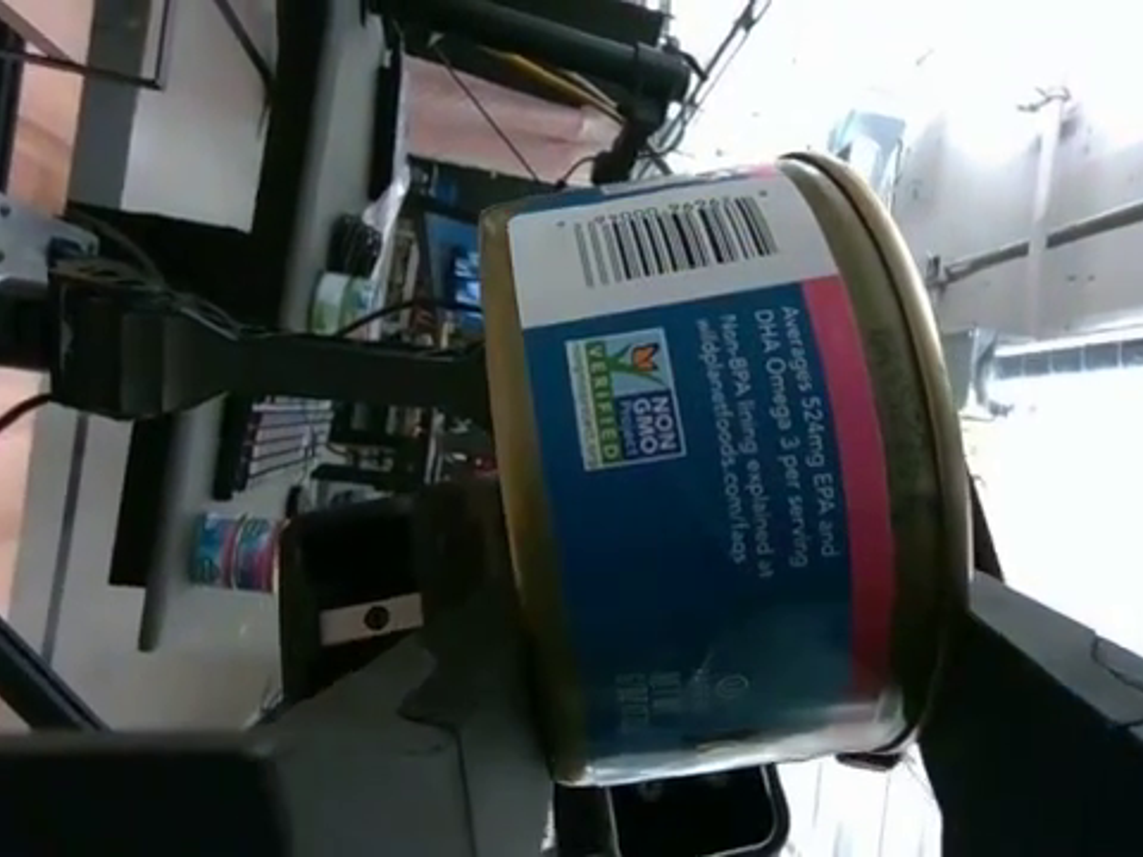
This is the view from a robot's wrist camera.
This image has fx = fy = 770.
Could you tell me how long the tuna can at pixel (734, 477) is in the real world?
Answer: It's 0.070 meters long.
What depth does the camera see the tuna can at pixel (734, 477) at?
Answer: Looks like 0.080 meters.
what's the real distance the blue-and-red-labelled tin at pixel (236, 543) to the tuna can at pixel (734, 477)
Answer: The distance is about 0.889 meters.
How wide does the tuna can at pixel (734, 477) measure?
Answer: My estimate is 0.048 meters.
